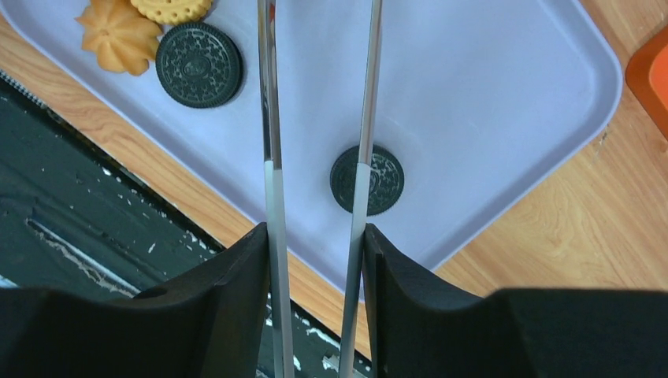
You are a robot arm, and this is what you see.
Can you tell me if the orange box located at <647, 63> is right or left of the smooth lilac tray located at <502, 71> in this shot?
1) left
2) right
2
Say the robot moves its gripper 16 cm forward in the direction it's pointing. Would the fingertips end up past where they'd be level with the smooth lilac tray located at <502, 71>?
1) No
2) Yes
2
